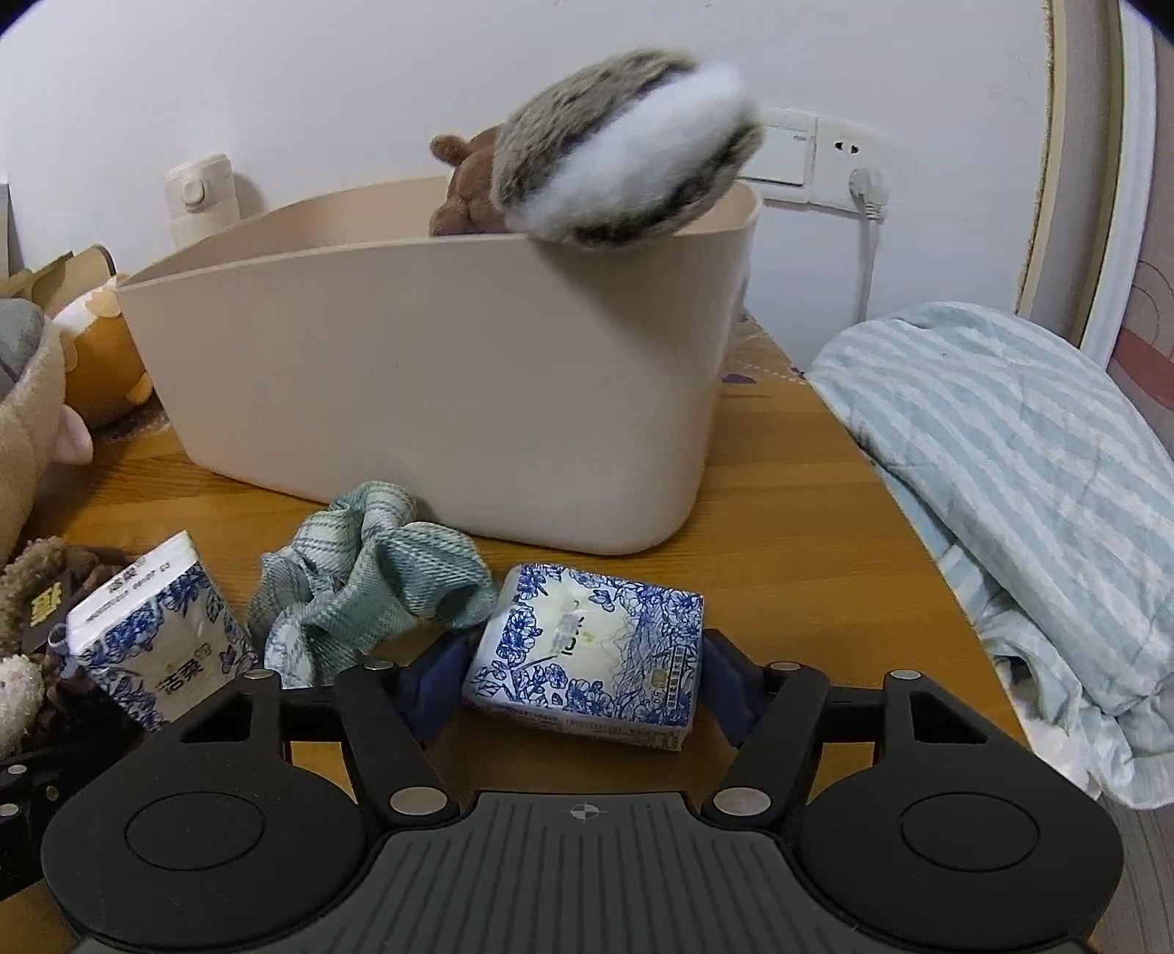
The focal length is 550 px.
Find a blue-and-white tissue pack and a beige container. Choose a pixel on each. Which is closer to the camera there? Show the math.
Blue-and-white tissue pack: pixel (585, 654), depth: about 13.2 cm
Beige container: pixel (320, 346), depth: about 15.6 cm
Depths: 13.2 < 15.6
Answer: blue-and-white tissue pack
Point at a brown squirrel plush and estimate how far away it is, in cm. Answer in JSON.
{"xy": [467, 213], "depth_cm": 14.2}
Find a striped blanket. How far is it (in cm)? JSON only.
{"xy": [1033, 481], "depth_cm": 23.6}
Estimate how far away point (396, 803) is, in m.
0.056
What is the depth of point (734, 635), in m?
0.180
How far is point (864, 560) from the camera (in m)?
0.204
